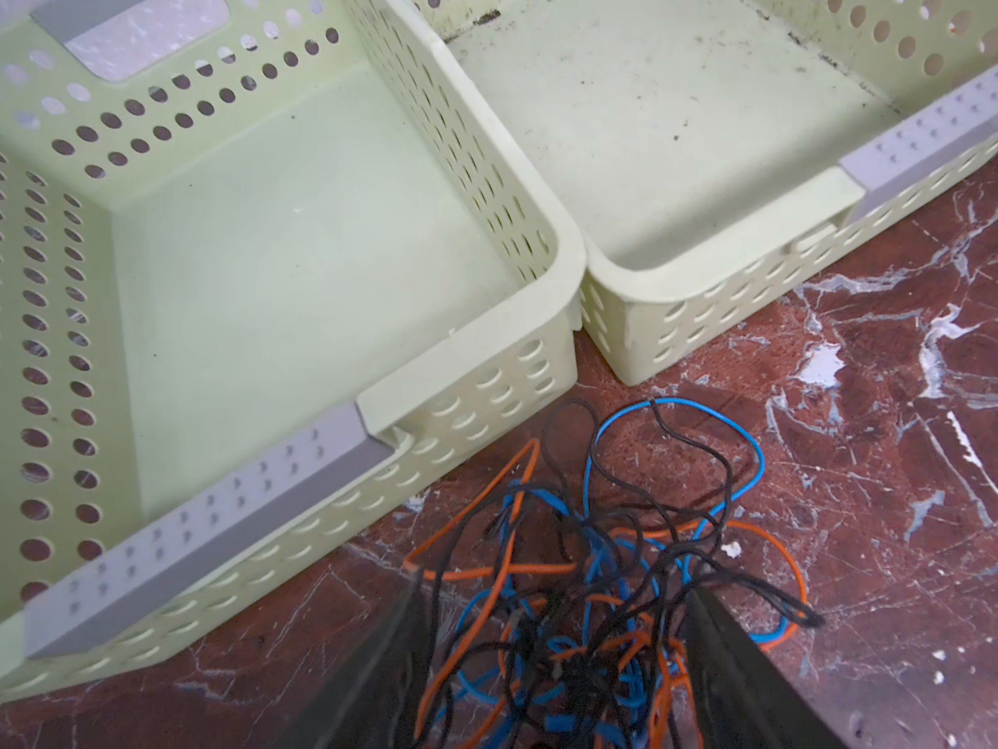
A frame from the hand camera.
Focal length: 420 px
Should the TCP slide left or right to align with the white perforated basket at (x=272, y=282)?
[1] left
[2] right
[1]
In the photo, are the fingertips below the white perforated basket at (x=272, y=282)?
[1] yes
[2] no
[1]
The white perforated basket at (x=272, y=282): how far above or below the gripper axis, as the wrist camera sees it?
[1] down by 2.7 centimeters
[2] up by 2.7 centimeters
[2]
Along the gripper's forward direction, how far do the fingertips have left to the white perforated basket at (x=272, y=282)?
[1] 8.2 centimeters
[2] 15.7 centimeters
[2]
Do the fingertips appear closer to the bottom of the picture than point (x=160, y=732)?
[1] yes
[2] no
[2]
